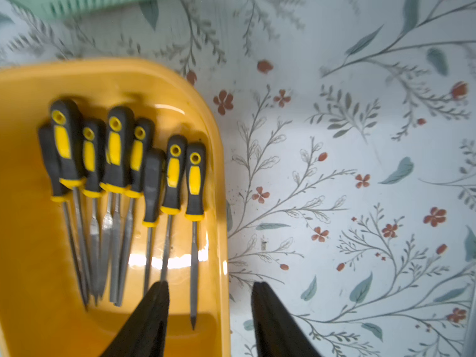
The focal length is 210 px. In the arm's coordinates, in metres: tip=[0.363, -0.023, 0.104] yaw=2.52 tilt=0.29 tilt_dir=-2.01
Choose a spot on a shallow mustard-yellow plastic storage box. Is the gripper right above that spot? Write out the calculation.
Shallow mustard-yellow plastic storage box: at (46, 331)
Going straight down, the gripper lands at: (219, 212)
Offset right in the image ≈ -0.150 m
Offset up in the image ≈ -0.095 m
Image right, in the arm's axes = (cos(yaw), sin(yaw)) = (cos(2.52), sin(2.52)) = (-0.813, 0.582)
Image up, in the arm's axes = (-sin(yaw), cos(yaw)) = (-0.582, -0.813)
Move = offset right × image right + offset up × image up = -0.150 × (-0.813, 0.582) + (-0.095) × (-0.582, -0.813) = (0.177, -0.010) m
Goal = tip + move = (0.363, -0.023) + (0.177, -0.010) = (0.540, -0.033) m
Length of the move = √(0.177² + (-0.010)²) = 0.177 m
Lined up (within 0.02 m)? 0.177 ≥ 0.02, so no
